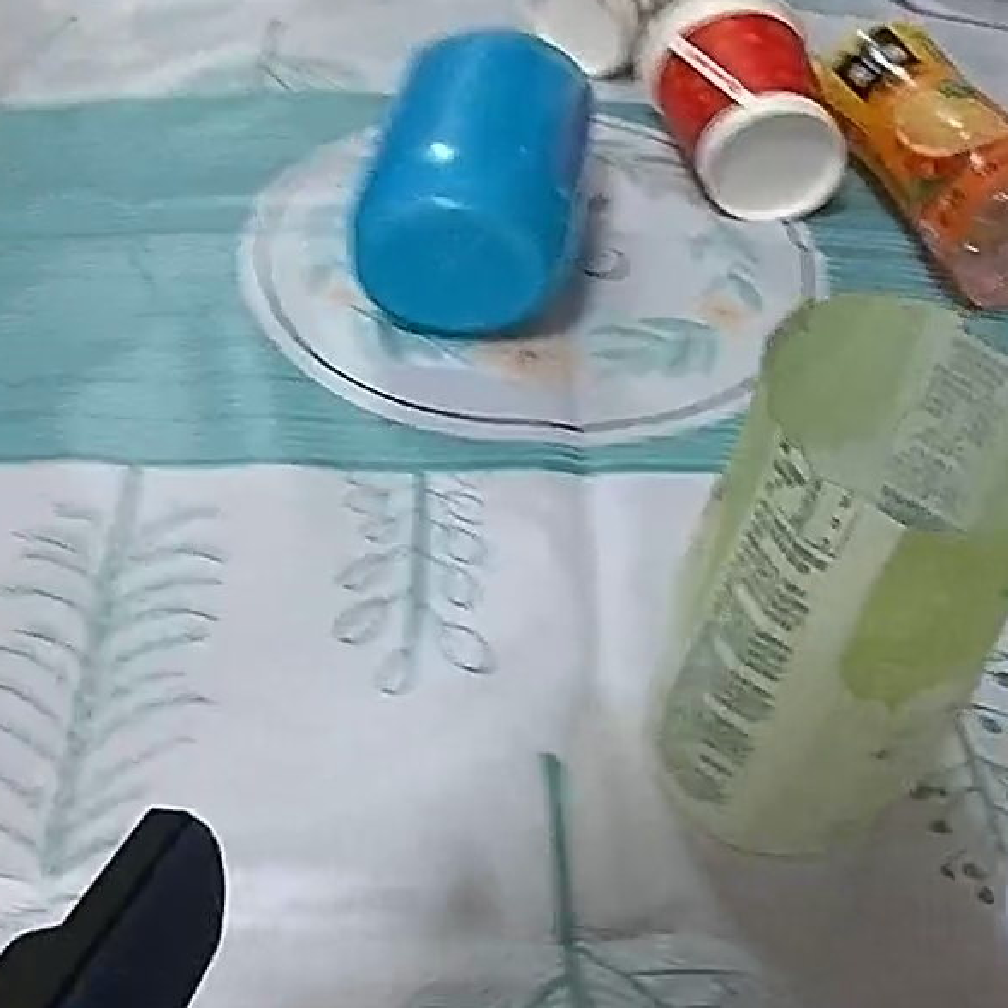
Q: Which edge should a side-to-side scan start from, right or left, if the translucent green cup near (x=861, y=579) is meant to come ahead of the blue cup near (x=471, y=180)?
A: right
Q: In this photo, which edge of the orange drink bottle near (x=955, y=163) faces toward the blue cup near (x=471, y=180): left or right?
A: left
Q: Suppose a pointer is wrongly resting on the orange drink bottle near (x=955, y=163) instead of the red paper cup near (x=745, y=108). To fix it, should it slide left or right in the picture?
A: left
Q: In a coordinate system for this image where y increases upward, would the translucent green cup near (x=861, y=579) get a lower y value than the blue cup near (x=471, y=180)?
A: yes
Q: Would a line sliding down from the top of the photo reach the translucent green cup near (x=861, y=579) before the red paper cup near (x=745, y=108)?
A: no
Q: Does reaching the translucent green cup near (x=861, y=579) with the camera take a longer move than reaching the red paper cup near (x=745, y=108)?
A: no
